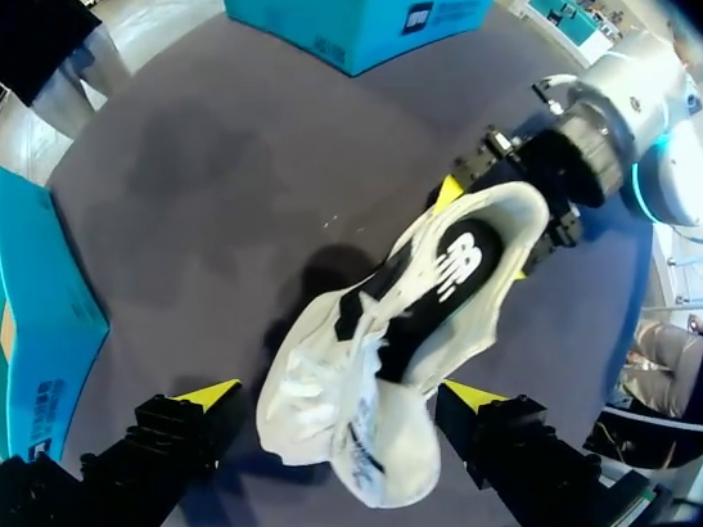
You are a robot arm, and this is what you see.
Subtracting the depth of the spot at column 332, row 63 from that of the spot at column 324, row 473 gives -6.3 cm.
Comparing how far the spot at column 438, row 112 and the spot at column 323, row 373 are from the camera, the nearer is the spot at column 323, row 373.
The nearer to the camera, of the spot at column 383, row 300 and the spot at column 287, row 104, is the spot at column 383, row 300.
